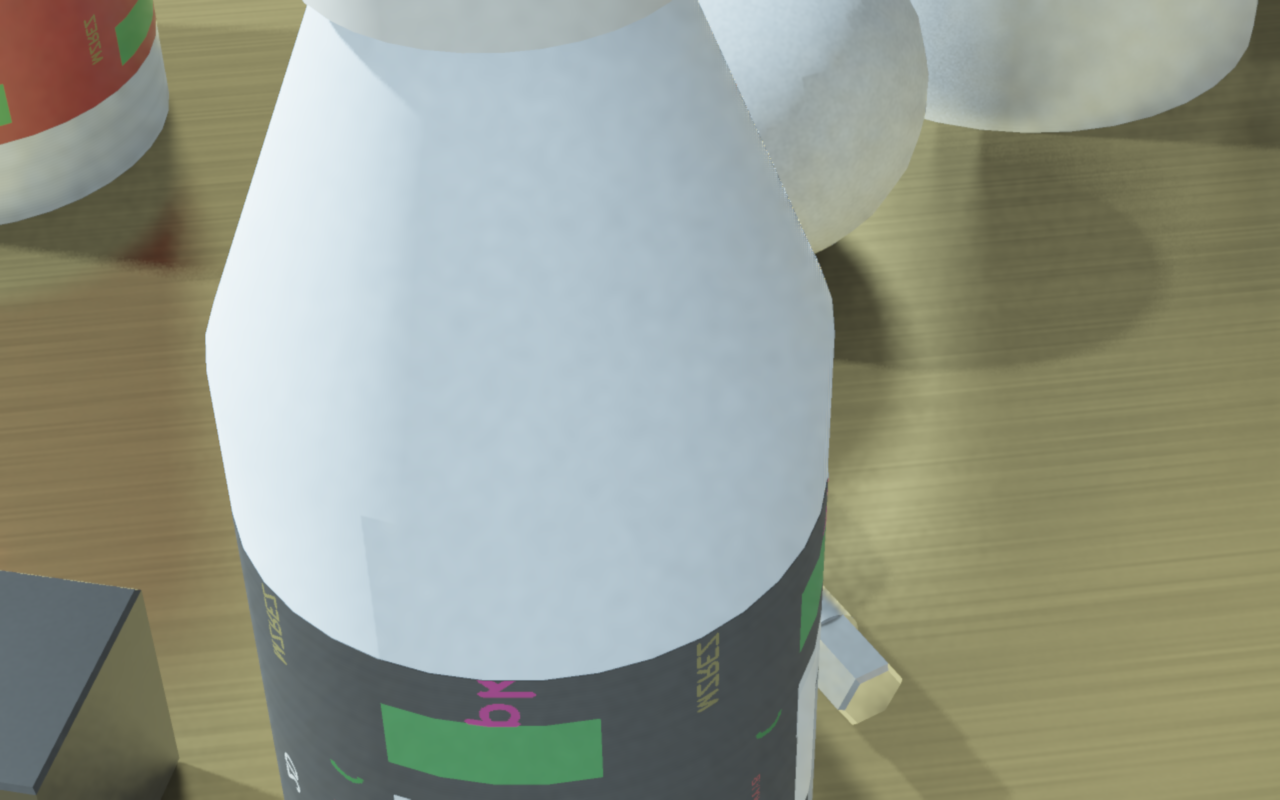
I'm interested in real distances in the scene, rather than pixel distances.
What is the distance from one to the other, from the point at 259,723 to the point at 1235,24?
21.1 centimetres

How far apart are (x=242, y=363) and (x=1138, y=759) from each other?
0.504 feet

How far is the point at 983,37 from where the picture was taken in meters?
0.378

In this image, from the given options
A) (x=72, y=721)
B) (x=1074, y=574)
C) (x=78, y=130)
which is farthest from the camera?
(x=78, y=130)

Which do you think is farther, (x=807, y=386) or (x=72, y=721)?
(x=72, y=721)

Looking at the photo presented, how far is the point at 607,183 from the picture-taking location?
0.156 metres

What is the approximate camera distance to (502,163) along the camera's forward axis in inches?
6.07

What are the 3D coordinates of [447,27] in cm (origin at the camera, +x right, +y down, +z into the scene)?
(-1.2, -2.4, 14.8)

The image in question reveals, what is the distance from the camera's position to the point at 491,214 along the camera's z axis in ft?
0.510

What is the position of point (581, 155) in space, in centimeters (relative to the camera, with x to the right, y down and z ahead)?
(-0.4, -1.7, 15.5)

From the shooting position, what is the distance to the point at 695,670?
0.585 feet

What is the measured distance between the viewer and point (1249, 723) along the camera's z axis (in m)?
0.289

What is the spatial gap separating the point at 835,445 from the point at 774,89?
0.052m

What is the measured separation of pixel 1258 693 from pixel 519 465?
0.161 metres

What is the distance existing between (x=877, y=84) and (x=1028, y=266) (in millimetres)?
48

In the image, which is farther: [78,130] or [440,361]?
[78,130]

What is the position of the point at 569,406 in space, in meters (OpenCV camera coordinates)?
(-0.005, 0.000, 0.160)

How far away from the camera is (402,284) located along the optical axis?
0.519ft

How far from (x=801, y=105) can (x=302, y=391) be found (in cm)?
17.0

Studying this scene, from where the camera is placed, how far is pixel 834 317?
352 millimetres

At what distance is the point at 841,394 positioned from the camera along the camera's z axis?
338 millimetres

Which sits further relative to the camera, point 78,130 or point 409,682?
point 78,130

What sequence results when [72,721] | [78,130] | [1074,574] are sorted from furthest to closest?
[78,130] > [1074,574] > [72,721]
